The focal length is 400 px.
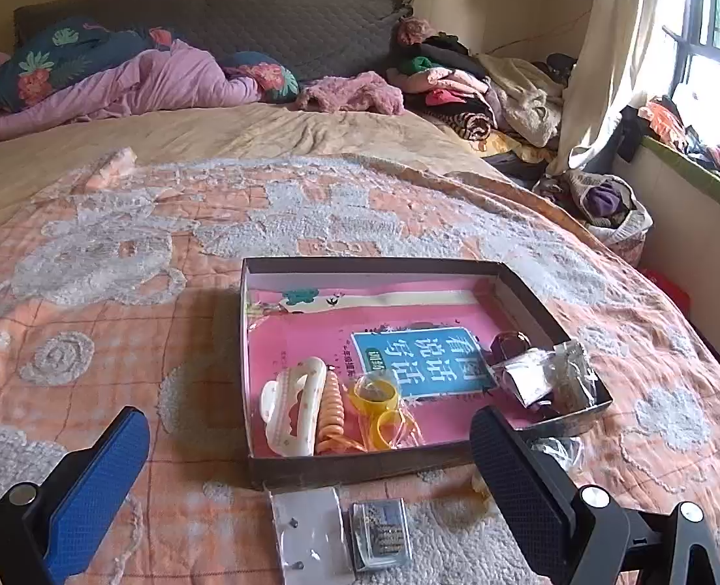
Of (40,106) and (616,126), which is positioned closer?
(40,106)

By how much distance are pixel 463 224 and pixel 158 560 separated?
2.019 ft

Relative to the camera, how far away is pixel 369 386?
0.306m

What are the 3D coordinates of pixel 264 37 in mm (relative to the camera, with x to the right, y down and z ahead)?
(-430, -1274, 1672)

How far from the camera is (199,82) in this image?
1237 millimetres

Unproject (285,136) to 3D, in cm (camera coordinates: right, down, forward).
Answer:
(-18.8, -41.3, 99.5)

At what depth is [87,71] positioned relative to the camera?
3.323ft

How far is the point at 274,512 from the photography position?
0.209m

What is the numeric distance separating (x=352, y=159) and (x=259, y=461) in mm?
727

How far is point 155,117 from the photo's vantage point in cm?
112.7

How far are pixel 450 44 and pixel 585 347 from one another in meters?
1.925

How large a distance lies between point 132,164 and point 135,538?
70.8cm

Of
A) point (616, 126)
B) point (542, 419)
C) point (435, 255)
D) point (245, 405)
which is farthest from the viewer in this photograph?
point (616, 126)

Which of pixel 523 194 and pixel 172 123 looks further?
pixel 172 123

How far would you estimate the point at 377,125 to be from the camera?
1.257 m

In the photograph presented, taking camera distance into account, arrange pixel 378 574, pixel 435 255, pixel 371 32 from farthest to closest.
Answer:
pixel 371 32 > pixel 435 255 > pixel 378 574

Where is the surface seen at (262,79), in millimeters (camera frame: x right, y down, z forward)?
(-353, -825, 1362)

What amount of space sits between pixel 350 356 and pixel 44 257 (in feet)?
1.335

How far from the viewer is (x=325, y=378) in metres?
0.302

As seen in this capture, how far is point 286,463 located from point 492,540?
0.154 meters

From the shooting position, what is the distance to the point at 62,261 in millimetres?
392

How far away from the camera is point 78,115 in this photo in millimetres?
1072
